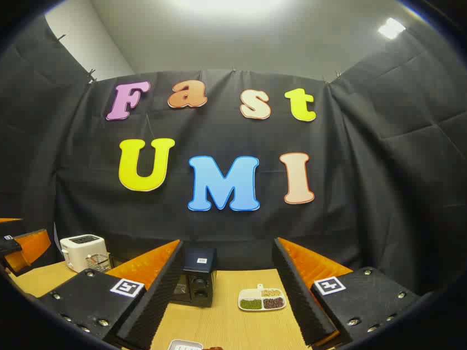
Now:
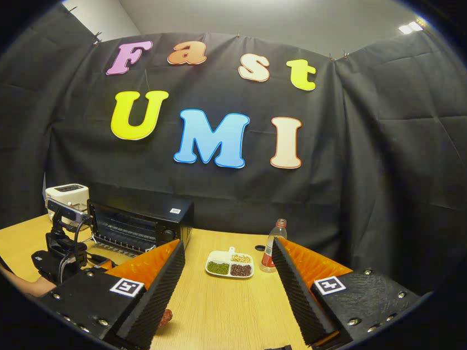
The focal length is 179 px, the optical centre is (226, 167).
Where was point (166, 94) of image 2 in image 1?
[172, 141]
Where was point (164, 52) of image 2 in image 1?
[163, 94]
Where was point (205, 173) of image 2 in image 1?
[221, 218]
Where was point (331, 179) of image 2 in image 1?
[345, 205]
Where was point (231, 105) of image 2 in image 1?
[238, 147]
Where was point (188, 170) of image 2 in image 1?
[204, 217]
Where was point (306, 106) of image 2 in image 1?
[310, 137]
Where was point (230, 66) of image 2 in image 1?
[232, 106]
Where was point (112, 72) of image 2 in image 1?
[113, 117]
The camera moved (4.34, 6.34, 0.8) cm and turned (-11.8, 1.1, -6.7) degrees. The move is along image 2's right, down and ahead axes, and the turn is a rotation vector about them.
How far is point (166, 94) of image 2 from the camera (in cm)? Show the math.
Match in image 1: (172, 141)
Lens distortion: too large to triangulate
Estimated depth ≈ 81.8 cm
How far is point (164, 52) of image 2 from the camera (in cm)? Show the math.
Match in image 1: (163, 94)
Lens distortion: too large to triangulate
Estimated depth ≈ 81.6 cm
